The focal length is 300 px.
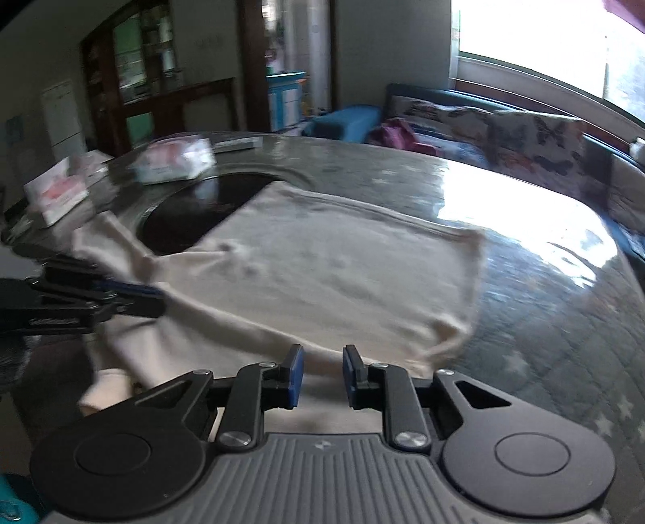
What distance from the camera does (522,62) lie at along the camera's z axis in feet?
5.03

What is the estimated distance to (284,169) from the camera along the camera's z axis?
0.47 m

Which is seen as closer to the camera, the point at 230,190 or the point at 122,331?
the point at 122,331

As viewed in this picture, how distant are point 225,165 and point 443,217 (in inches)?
15.64

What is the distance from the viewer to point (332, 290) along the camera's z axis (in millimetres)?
249

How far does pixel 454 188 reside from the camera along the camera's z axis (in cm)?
40.8

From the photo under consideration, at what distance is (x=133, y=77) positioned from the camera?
299.1cm

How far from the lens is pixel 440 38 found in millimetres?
1291

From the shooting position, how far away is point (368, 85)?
5.521 ft

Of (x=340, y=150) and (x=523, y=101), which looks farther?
(x=523, y=101)

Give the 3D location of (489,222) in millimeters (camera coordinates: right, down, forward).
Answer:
(214, -75, 337)

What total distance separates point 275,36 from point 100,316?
3.91 meters

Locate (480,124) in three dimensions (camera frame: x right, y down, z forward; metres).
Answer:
(0.899, -0.884, 1.362)

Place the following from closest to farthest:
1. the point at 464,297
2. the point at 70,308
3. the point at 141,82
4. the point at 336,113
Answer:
the point at 70,308, the point at 464,297, the point at 336,113, the point at 141,82

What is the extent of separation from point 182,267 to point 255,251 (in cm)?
7.5

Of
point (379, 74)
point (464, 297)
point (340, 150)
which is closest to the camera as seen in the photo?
point (464, 297)

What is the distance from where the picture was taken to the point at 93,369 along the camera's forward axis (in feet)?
0.62

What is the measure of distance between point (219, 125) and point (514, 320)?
8.839 ft

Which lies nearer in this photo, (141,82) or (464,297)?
(464,297)

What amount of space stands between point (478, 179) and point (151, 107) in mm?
2417

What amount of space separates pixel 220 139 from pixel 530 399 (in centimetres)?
78.5

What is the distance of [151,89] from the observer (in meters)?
1.87

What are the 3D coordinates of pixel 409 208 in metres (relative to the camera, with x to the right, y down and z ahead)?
(0.111, -0.091, 0.362)
